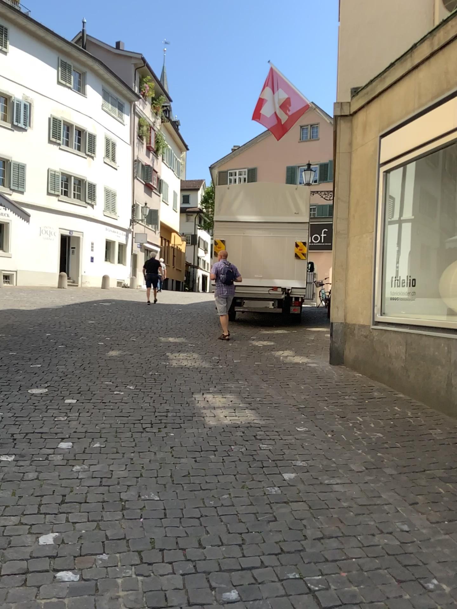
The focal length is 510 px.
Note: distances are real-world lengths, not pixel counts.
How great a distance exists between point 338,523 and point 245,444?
1.23 m

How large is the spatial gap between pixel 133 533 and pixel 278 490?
101cm

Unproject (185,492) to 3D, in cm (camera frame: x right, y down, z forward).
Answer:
(-27, 117, 311)

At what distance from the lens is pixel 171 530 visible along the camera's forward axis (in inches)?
105

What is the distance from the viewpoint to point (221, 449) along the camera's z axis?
385 cm

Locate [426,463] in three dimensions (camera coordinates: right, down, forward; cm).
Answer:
(144, 118, 371)

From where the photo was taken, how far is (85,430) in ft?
13.4

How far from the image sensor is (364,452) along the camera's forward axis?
392 centimetres

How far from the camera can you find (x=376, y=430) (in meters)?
4.41

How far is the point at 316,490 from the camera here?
3252mm

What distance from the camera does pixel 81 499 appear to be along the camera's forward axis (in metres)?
2.94

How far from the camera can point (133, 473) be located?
334 centimetres

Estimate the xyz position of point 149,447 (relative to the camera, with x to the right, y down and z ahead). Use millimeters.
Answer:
(-599, 1090, 3816)

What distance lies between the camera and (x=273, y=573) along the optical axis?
234cm

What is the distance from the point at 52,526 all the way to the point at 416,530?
1.97 m
